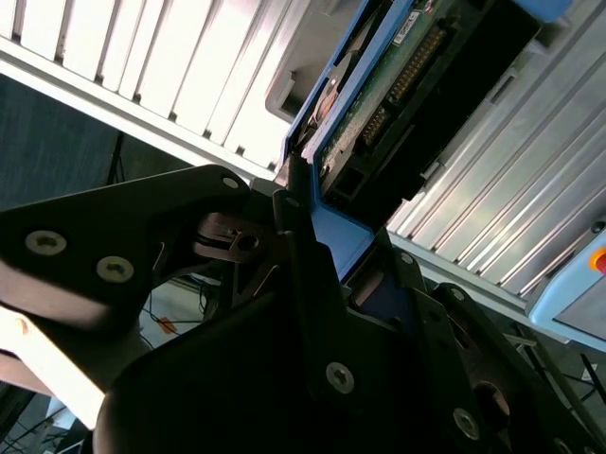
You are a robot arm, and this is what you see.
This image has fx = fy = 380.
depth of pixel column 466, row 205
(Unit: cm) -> Its depth is about 45.6 centimetres.
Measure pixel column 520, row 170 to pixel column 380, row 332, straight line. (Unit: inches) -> Around 16.8 inches, point to point.
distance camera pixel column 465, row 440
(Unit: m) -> 0.066 metres from the camera.
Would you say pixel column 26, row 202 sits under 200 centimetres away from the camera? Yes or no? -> Yes.
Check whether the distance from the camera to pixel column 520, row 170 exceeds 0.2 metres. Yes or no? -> Yes.
